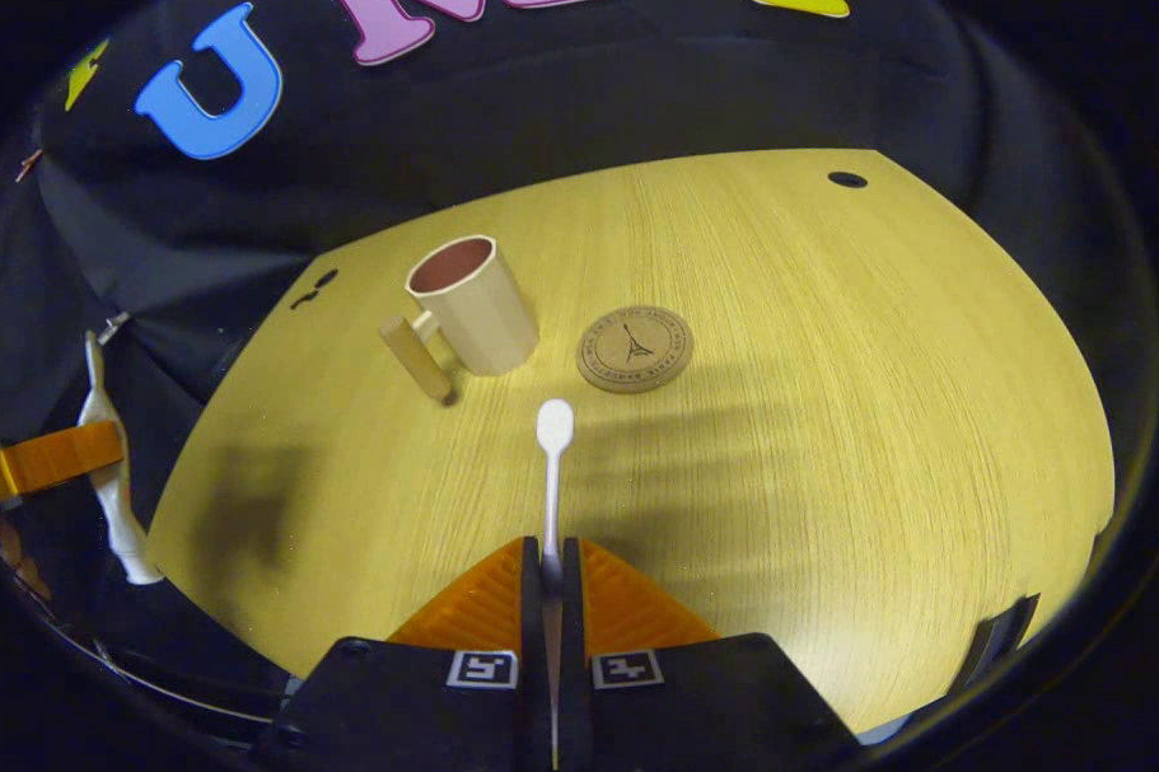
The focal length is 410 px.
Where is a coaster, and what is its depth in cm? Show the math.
Location: (634, 347)
Edges: (578, 349), (692, 349)
Size in the image = 692 - 578 = 114 px
Physical size ≈ 9.0 cm
Distance = focal length × physical size / size in the image = 410 × 9.0 / 114 = 32.4 cm
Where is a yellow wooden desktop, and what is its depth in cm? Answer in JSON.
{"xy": [802, 434], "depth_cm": 21.0}
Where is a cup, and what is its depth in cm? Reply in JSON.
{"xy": [472, 304], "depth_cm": 28.5}
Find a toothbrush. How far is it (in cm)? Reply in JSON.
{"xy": [554, 441], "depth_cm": 15.5}
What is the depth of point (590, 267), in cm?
40.5
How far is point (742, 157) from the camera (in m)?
0.471
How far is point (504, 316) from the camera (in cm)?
30.6
